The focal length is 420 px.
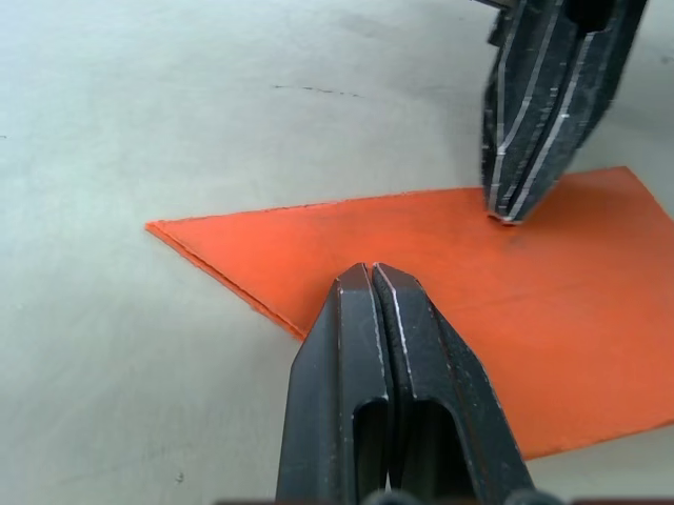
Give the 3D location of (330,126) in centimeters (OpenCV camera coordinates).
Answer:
(-0.2, -4.2, 13.9)

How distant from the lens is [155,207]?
114 mm

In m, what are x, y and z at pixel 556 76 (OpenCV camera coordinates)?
(0.054, -0.044, 0.102)

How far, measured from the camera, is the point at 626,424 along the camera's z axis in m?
0.090

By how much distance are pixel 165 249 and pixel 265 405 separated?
0.157ft

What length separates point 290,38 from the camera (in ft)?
0.521

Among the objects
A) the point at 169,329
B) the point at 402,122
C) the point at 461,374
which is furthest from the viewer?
the point at 402,122

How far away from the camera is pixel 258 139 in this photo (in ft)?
0.441

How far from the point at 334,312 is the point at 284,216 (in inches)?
1.97

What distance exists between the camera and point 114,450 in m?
0.081

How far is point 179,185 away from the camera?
0.119 m

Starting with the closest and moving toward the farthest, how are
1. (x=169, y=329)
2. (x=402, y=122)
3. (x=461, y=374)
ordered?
1. (x=461, y=374)
2. (x=169, y=329)
3. (x=402, y=122)

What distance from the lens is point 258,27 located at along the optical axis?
0.527 ft

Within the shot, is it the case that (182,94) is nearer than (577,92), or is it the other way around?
(577,92)

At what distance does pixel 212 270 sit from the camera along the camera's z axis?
0.103 metres

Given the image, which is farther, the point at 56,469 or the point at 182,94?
the point at 182,94

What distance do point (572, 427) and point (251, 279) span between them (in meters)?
0.079

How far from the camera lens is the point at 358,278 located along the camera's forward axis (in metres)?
0.081

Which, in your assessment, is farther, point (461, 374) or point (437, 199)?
point (437, 199)

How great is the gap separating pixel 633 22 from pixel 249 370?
0.123m

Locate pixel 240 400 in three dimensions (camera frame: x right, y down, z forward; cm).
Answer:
(-2.1, 3.2, 8.9)

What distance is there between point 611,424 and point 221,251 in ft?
0.321

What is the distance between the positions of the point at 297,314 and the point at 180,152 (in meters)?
0.068
